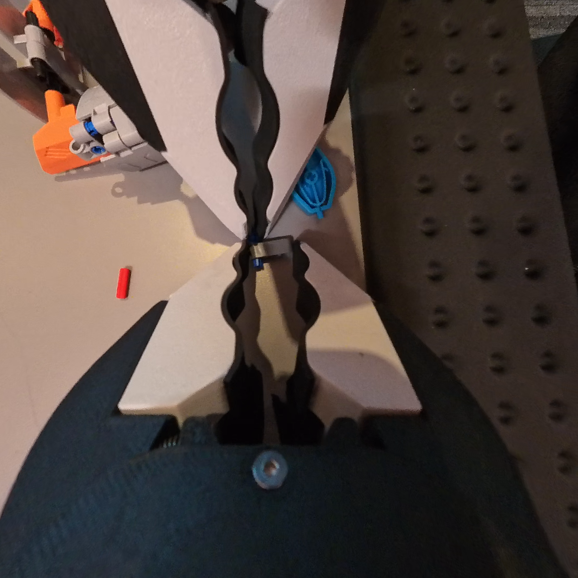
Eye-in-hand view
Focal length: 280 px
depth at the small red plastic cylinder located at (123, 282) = 142 millimeters
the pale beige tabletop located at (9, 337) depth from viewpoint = 139 millimeters
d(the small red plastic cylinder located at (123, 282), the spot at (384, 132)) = 156 millimeters
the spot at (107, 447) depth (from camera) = 56 millimeters
